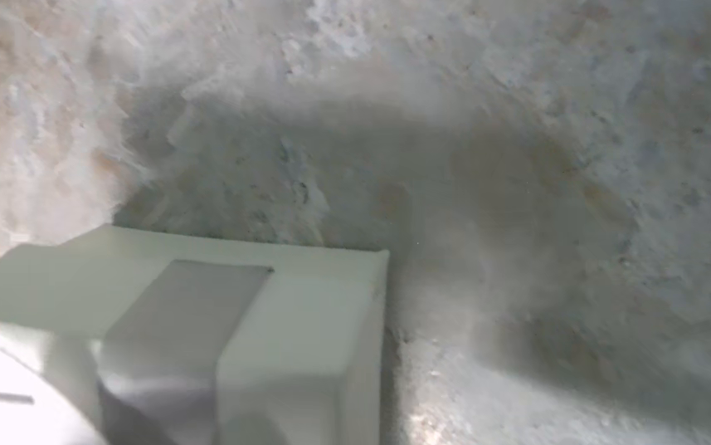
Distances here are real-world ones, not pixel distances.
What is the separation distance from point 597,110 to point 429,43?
3.1 centimetres

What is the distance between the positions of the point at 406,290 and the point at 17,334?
0.076m

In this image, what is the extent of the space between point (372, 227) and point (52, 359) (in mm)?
67

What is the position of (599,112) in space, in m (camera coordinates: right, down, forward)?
(0.042, -0.018, 0.108)

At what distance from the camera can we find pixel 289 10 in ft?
0.371

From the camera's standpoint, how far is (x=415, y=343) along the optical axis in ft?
0.412

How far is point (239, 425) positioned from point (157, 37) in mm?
82

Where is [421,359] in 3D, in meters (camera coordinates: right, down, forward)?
(0.013, 0.027, 0.126)

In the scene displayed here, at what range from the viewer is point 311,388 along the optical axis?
8.0cm

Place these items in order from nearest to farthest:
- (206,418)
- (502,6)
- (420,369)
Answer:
(206,418)
(502,6)
(420,369)

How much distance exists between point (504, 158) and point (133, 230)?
0.085m

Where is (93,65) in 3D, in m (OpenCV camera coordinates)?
(-0.063, -0.035, 0.125)

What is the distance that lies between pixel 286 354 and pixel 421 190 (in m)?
0.047

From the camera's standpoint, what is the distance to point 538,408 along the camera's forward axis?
0.405 ft

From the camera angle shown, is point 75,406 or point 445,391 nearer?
point 75,406

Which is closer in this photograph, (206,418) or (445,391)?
(206,418)

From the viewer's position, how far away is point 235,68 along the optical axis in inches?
4.65

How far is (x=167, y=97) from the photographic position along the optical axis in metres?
0.123

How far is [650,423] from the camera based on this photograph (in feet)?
0.393

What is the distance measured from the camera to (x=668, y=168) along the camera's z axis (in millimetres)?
108

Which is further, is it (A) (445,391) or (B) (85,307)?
(A) (445,391)

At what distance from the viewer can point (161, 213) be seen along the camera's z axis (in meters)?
0.130

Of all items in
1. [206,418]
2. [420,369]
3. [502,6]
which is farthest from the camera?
[420,369]
